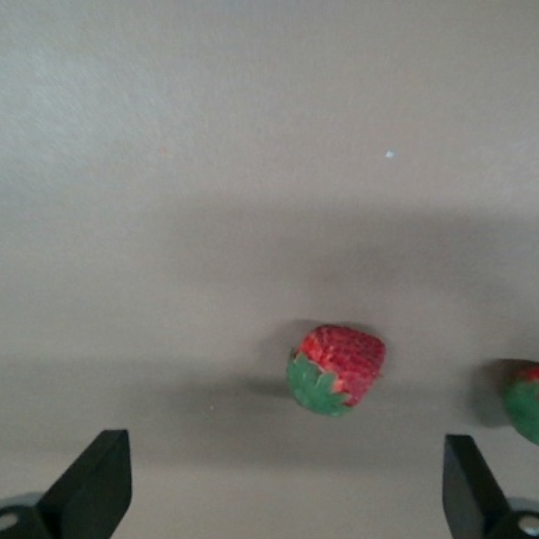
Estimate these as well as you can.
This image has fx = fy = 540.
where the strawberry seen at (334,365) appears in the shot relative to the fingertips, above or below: above
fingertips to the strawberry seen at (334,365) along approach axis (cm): 2.5
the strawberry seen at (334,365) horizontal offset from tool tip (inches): 0.5 right
